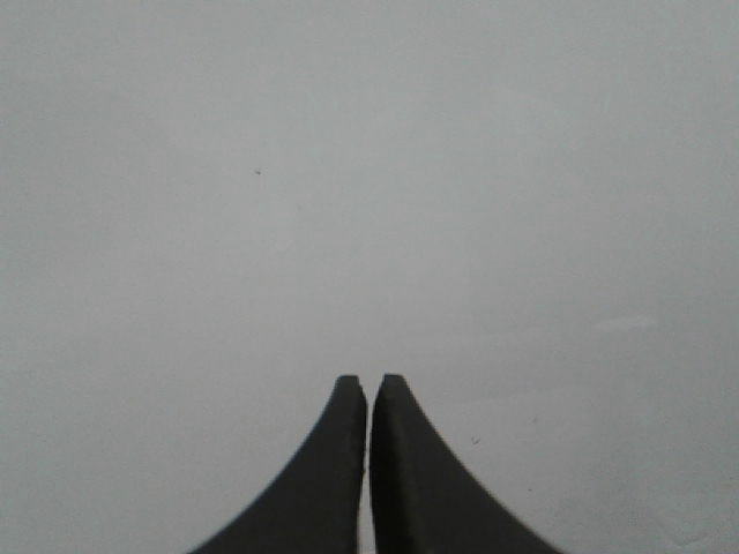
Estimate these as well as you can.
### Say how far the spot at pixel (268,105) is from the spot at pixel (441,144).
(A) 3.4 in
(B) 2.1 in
A

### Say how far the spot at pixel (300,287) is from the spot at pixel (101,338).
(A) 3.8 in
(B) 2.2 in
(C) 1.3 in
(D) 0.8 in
A

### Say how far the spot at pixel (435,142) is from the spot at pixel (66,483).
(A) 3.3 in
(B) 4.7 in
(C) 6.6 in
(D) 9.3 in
D

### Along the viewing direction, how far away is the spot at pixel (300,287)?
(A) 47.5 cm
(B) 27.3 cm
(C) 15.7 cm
B

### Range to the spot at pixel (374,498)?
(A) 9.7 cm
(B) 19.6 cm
A

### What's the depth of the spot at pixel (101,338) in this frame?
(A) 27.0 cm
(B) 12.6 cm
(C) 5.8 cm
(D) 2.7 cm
A

